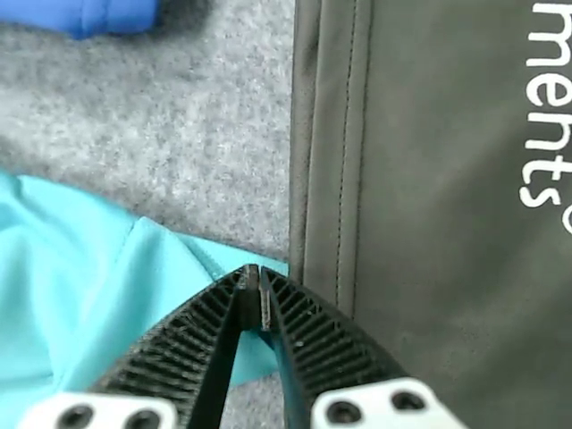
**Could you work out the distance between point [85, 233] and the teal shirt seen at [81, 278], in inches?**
Roughly 0.5 in in a straight line.

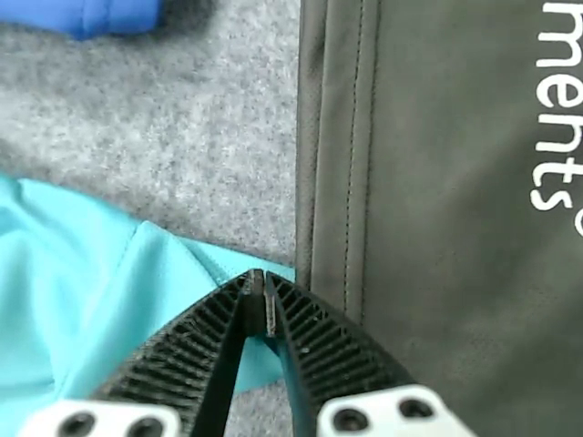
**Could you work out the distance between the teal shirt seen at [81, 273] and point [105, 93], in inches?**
Roughly 2.4 in in a straight line.

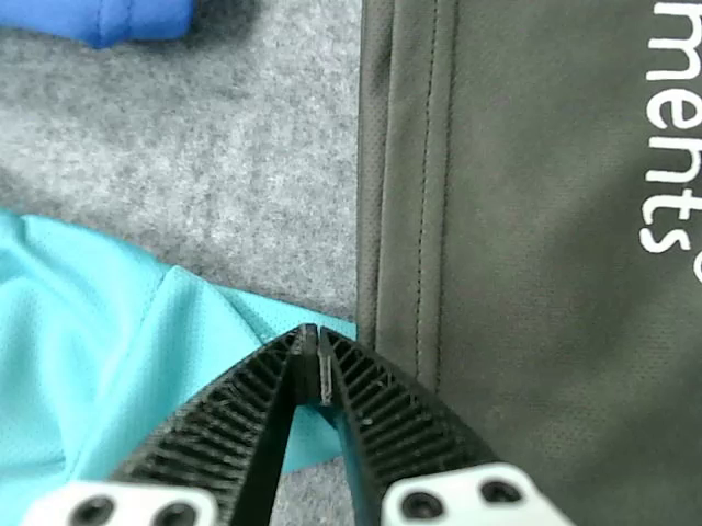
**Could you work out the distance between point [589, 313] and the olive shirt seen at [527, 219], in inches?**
Roughly 1.1 in in a straight line.

